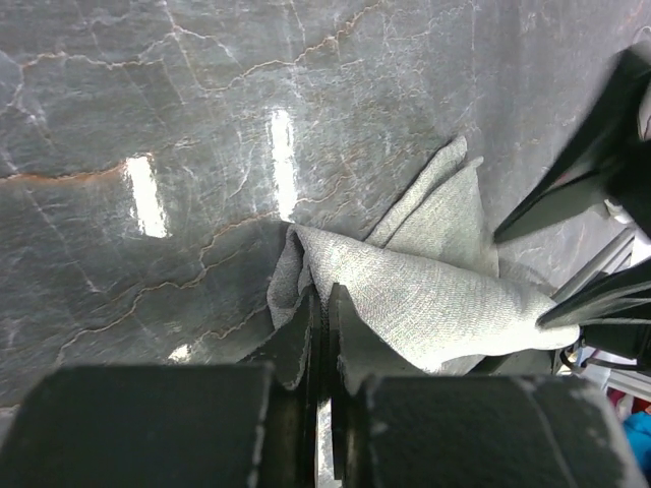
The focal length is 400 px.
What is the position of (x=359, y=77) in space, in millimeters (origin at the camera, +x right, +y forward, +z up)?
(12, 168, 71)

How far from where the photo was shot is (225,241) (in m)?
0.14

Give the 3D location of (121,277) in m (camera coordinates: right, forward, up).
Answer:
(-0.062, 0.117, -0.009)

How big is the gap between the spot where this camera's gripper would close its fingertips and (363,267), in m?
0.02

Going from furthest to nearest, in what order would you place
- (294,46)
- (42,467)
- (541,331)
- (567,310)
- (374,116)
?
(541,331)
(567,310)
(374,116)
(294,46)
(42,467)

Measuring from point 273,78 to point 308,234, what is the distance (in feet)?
0.19

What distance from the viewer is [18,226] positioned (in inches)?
3.85

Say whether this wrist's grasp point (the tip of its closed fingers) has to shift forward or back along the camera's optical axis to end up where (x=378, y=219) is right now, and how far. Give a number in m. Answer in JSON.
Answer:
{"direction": "forward", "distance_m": 0.045}

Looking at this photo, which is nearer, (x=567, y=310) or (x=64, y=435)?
(x=64, y=435)

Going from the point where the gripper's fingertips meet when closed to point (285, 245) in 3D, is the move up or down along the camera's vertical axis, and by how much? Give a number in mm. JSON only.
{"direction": "up", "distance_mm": 19}

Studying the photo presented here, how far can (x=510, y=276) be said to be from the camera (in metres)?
0.33

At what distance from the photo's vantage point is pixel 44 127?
0.320 ft

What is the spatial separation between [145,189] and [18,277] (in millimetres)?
39

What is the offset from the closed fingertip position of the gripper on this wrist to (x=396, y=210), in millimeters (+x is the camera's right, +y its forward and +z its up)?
(34, 51, 36)

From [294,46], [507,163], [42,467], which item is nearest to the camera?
[42,467]

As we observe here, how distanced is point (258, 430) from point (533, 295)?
0.25 meters

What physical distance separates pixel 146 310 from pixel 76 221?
34 millimetres

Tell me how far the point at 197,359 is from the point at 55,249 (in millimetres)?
60

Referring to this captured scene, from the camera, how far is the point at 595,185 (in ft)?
0.75

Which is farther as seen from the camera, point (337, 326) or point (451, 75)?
point (451, 75)

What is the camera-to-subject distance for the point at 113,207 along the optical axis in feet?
0.37

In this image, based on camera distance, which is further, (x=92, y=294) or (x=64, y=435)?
(x=92, y=294)

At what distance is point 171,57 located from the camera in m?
0.12

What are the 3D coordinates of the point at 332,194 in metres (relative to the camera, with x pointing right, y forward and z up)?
(0.000, 0.170, 0.022)

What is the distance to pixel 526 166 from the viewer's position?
1.009 feet

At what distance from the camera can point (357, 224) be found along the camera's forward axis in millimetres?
184

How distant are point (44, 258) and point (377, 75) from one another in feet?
0.47
